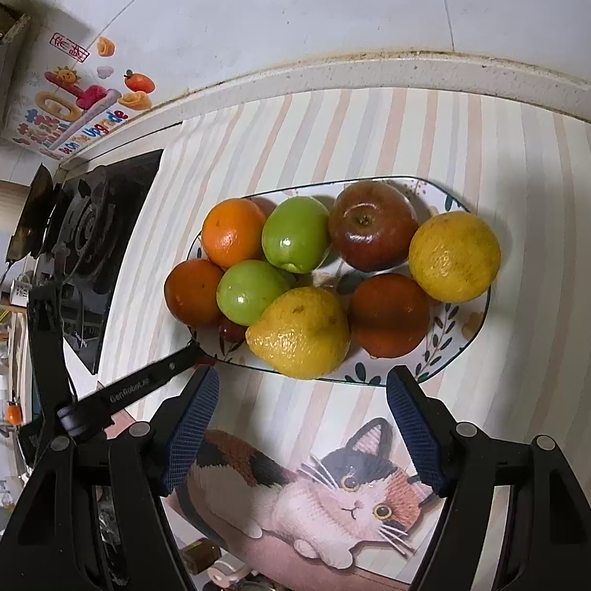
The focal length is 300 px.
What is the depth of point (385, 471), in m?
0.198
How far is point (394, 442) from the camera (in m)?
0.201
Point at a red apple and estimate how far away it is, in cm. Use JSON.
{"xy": [371, 225], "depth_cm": 17.7}
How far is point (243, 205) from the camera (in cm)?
24.3
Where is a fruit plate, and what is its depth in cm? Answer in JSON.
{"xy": [454, 327], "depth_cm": 18.4}
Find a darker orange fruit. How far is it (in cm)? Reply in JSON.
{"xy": [387, 307], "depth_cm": 16.8}
